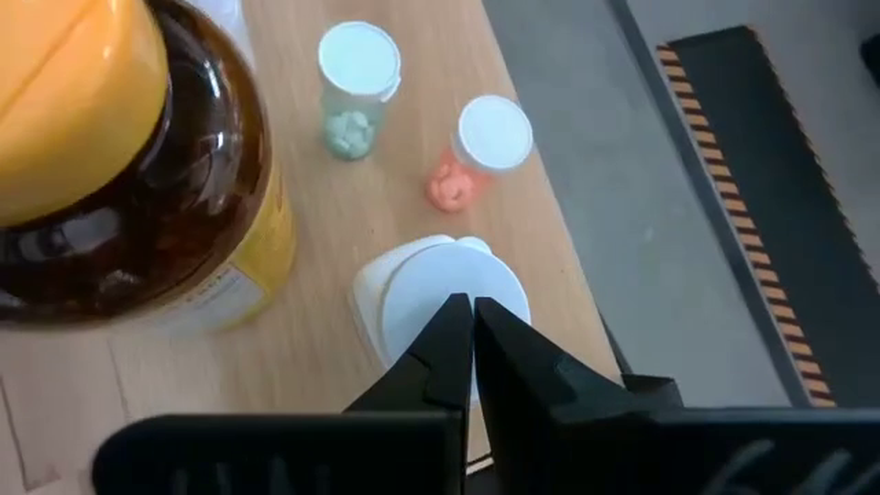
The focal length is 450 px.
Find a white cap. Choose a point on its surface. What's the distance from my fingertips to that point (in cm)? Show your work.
Where the fingertips would meet: pixel (480, 324), depth ~ 10.9 cm
White cap: pixel (359, 54), depth ~ 14.2 cm
Ahead = object depth - fingertip depth = 14.2 - 10.9 = 3.3 cm
Right of the fingertips ~ -3.5 cm
Down from the fingertips ~ -7.9 cm
Total distance = sqrt(ahead**2 + right**2 + down**2) = sqrt(3.3**2 + (-3.5)**2 + (-7.9)**2) = 9.2 cm
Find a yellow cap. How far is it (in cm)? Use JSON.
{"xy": [84, 61], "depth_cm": 5.2}
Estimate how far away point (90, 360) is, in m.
0.285
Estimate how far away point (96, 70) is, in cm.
5.3
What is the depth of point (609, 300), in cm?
126.3
